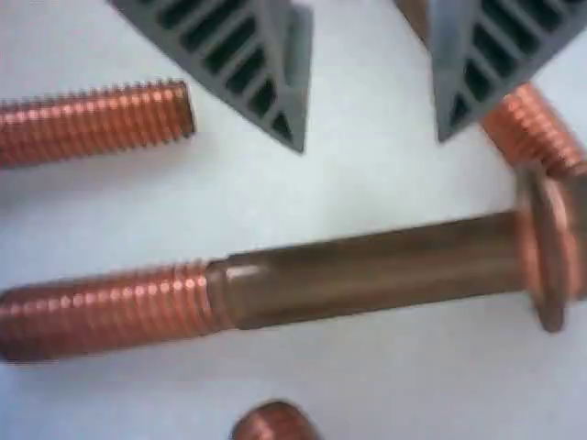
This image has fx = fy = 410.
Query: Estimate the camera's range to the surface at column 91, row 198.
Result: About 15.4 centimetres from the camera.
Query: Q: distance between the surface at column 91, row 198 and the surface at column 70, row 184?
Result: 0.8 centimetres
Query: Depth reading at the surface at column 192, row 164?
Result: The depth is 14.7 centimetres.
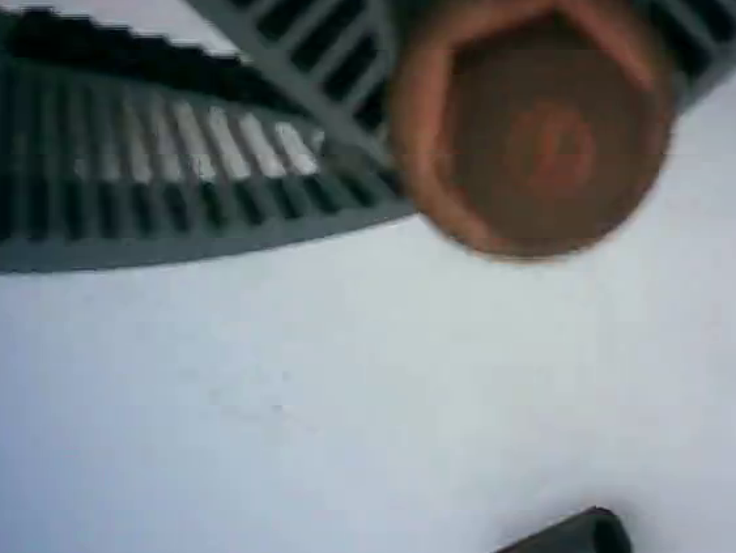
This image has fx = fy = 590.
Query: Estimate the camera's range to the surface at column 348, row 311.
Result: About 24.8 centimetres from the camera.
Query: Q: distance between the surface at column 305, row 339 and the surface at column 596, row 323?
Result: 13.3 centimetres
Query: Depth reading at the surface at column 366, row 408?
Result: The depth is 22.8 centimetres.
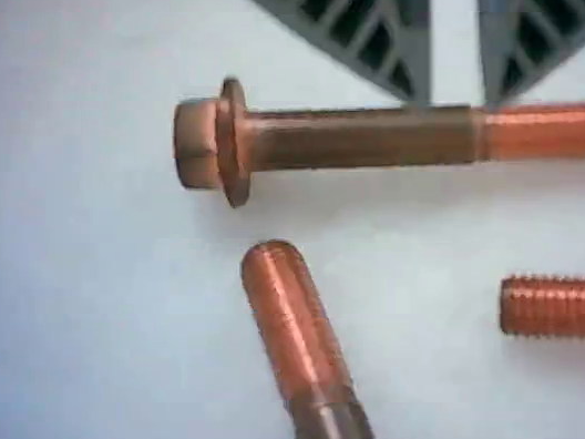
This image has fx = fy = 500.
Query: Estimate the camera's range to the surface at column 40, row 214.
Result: About 20.5 centimetres from the camera.
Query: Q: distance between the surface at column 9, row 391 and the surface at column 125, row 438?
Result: 5.8 centimetres
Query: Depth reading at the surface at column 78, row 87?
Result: The depth is 18.1 centimetres.
